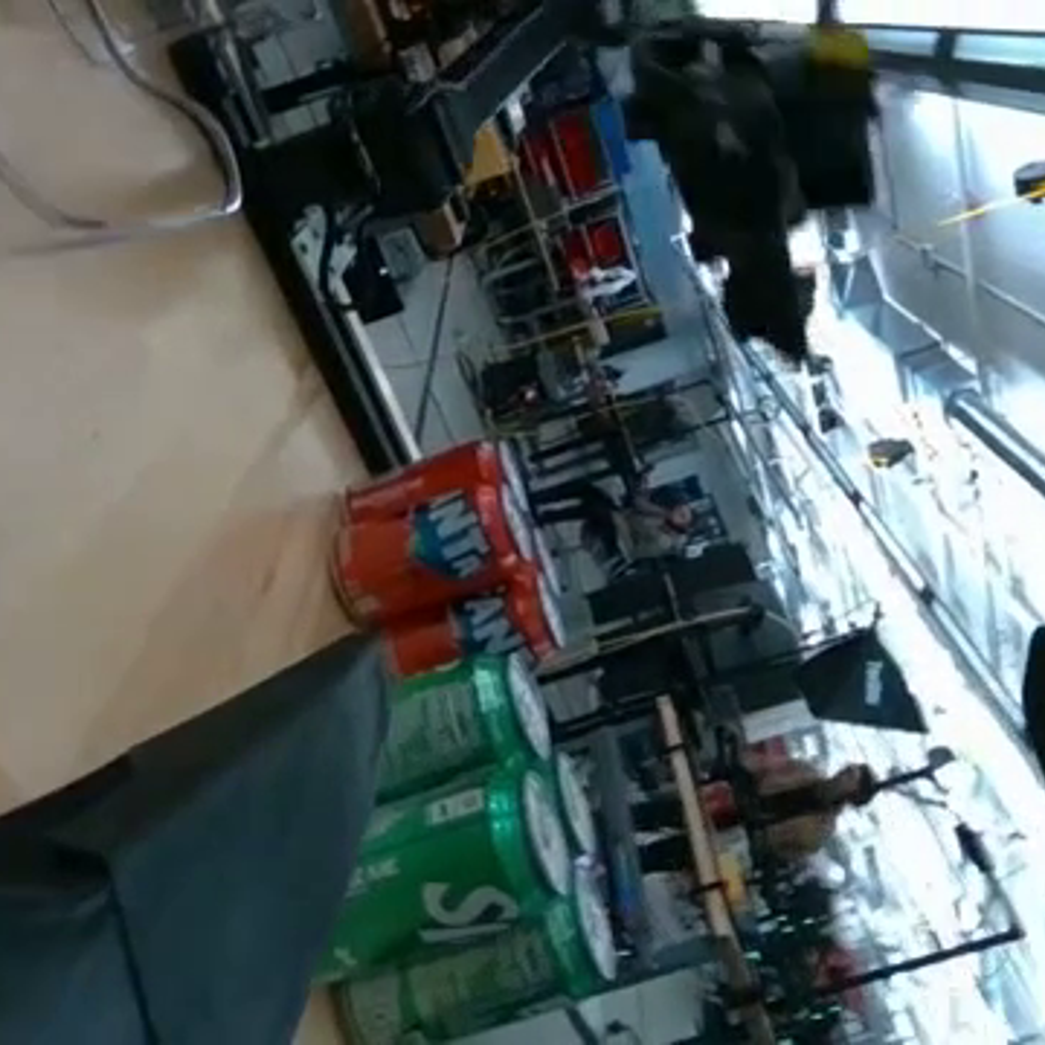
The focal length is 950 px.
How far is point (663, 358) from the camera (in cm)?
483.0
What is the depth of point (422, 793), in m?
0.444
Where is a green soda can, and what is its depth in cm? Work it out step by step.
Pixel: (460, 869)
Opposite edges: (410, 799), (452, 944)
Size in the image = √((452 − 410)² + (944 − 799)²) = 151 px
Physical size ≈ 6.6 cm
Depth = focal length × physical size / size in the image = 950 × 6.6 / 151 = 41.5 cm
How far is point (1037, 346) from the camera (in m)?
4.270
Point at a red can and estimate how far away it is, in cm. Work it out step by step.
Pixel: (433, 555)
Opposite edges: (415, 505), (446, 602)
Size in the image = √((446 − 415)² + (602 − 505)²) = 102 px
Physical size ≈ 7.3 cm
Depth = focal length × physical size / size in the image = 950 × 7.3 / 102 = 68.0 cm
